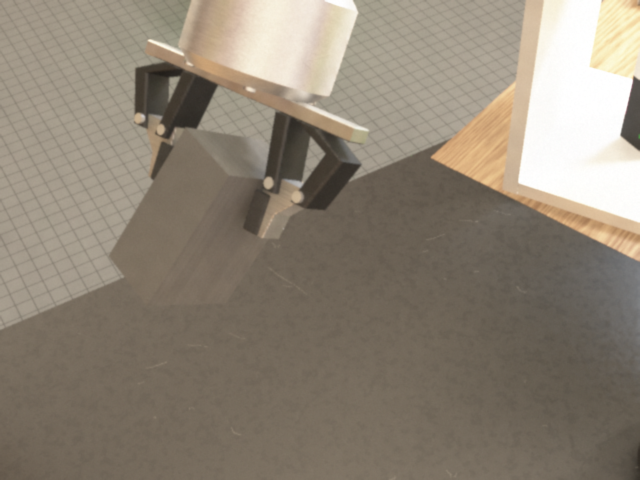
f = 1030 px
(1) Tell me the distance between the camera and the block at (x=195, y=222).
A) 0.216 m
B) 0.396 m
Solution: B) 0.396 m
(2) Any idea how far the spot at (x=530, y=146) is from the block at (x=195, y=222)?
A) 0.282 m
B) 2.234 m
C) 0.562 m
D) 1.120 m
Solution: C) 0.562 m
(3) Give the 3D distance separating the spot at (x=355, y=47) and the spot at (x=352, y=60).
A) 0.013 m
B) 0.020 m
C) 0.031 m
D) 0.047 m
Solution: D) 0.047 m
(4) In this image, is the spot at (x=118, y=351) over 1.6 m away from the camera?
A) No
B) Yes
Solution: A) No
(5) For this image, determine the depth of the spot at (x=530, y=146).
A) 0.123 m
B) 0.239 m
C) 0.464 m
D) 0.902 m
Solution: D) 0.902 m
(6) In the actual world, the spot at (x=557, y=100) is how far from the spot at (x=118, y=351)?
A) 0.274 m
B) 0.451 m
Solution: B) 0.451 m
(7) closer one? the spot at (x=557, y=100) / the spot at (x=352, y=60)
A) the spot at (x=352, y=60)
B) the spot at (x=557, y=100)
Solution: B) the spot at (x=557, y=100)
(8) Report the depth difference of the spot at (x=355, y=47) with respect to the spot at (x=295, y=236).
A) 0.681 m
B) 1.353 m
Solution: B) 1.353 m
